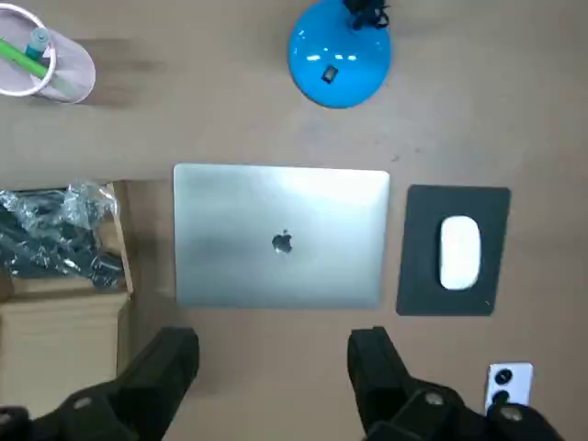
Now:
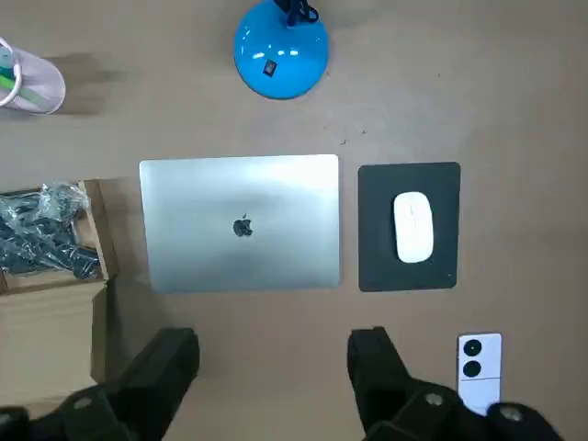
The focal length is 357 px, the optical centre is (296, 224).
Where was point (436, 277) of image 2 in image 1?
[474, 304]
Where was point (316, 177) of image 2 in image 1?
[364, 194]
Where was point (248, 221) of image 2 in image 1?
[289, 237]
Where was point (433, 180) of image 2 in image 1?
[482, 205]
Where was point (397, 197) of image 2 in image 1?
[446, 219]
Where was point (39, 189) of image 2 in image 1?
[63, 189]
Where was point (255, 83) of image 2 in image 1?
[310, 88]
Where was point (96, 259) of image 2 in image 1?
[120, 269]
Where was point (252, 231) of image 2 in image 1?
[291, 248]
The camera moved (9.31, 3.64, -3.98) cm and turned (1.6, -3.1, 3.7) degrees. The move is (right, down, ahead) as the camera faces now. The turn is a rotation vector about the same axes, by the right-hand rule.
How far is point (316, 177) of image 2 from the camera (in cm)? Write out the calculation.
Match in image 1: (364, 194)
Lens distortion: small
With the camera's turn undone = (364, 194) rotated by (-1.6, 3.1, -3.7) degrees = (382, 199)
Parallax in x = 382 − 316 = 66 px
Pixels from centre = 382 − 296 = 86 px
Depth = (focal length × move right − pixels from centre × move ahead) ÷ parallax = (357 × 9.31 − 86 × (-3.98)) ÷ 66 = (3323.67 − (-342.28)) ÷ 66 = 3665.95 ÷ 66 = 55.5 cm
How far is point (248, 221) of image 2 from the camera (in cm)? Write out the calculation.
Match in image 1: (289, 237)
Lens distortion: small
With the camera's turn undone = (289, 237) rotated by (-1.6, 3.1, -3.7) degrees = (309, 247)
Parallax in x = 309 − 248 = 61 px
Pixels from centre = 309 − 296 = 13 px
Depth = (focal length × move right − pixels from centre × move ahead) ÷ parallax = (357 × 9.31 − 13 × (-3.98)) ÷ 61 = (3323.67 − (-51.74)) ÷ 61 = 3375.41 ÷ 61 = 55.3 cm
